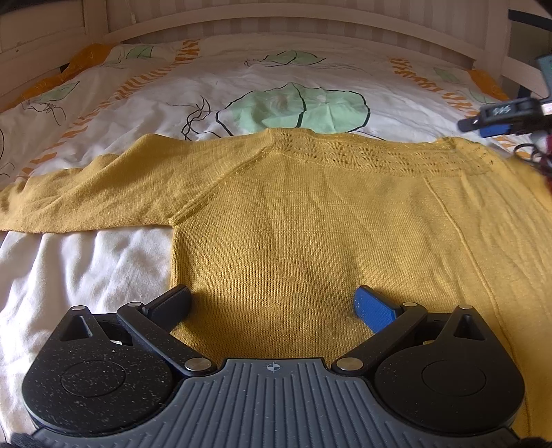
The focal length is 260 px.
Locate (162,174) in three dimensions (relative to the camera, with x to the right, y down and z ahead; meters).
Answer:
(-0.098, -0.051, 0.213)

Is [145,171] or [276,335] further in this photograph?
[145,171]

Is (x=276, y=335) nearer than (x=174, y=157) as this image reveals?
Yes

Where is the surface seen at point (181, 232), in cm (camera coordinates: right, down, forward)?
(-6.0, 0.1, 16.2)

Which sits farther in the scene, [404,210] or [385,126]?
[385,126]

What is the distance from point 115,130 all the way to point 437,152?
1.412ft

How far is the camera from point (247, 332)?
115 mm

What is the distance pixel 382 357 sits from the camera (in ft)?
0.21

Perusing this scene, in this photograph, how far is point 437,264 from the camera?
0.14 metres

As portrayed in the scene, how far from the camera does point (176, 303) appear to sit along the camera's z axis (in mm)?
111

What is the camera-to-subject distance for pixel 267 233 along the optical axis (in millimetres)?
162

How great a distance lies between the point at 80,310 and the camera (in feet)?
0.26

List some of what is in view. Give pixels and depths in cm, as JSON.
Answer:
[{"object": "pale wooden bed rail", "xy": [293, 11], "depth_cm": 74.5}, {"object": "white cover", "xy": [104, 96], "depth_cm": 47.7}, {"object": "mustard-yellow knitted sweater", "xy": [310, 220], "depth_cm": 17.0}]

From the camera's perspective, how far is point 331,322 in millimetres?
118

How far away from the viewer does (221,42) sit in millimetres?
796

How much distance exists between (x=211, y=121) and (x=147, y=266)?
0.25m

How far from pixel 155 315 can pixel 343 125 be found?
0.30 m

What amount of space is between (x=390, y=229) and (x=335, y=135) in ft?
0.48
